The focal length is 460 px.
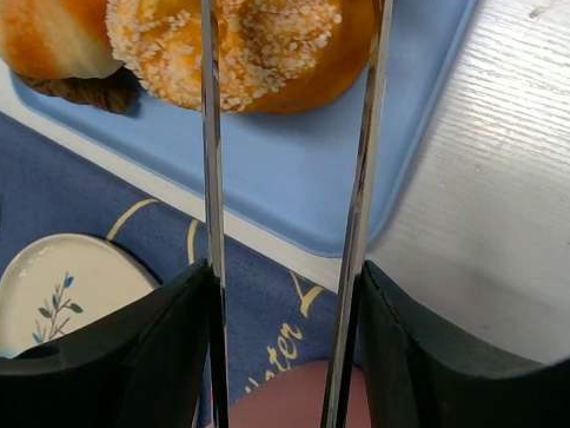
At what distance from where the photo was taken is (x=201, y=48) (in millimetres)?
191

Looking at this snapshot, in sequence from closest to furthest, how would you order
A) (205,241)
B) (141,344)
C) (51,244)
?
(141,344)
(205,241)
(51,244)

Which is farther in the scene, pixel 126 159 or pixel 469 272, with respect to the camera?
pixel 126 159

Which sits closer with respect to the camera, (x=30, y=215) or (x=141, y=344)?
(x=141, y=344)

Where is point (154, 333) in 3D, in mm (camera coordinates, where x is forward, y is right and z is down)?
(91, -25, 23)

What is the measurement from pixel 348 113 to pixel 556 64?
10.0 centimetres

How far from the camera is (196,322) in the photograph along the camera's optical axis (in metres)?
0.123

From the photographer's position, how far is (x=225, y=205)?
28.8cm

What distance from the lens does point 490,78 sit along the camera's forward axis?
0.213m

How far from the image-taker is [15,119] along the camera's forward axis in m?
0.373

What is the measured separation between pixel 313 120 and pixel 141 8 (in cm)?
10.2

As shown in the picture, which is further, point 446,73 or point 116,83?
point 116,83

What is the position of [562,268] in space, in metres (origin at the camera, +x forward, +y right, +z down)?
(0.207, 0.129, 0.025)

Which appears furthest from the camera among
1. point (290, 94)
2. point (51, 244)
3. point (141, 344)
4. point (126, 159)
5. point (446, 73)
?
point (51, 244)

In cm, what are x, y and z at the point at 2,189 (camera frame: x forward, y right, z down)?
(38.5, -23.1, -2.0)

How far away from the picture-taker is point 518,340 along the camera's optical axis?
0.219 metres

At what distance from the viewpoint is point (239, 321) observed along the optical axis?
0.292 meters

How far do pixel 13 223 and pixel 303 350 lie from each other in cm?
26.9

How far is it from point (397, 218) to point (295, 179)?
0.203ft

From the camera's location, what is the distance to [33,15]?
9.12 inches

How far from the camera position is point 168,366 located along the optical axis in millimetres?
100

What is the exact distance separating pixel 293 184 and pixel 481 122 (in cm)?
10.4

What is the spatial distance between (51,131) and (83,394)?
1.119 feet
